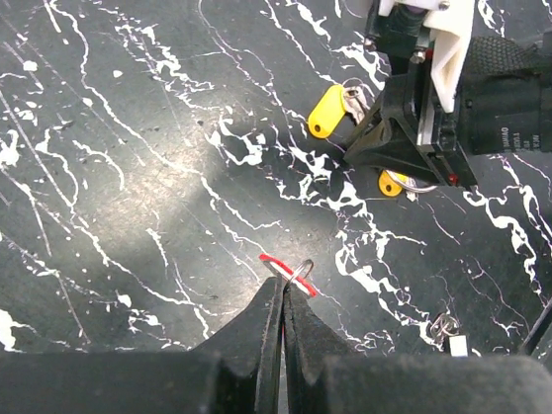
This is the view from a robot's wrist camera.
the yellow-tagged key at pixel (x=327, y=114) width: 2.1 centimeters
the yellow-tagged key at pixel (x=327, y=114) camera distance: 30.2 centimeters
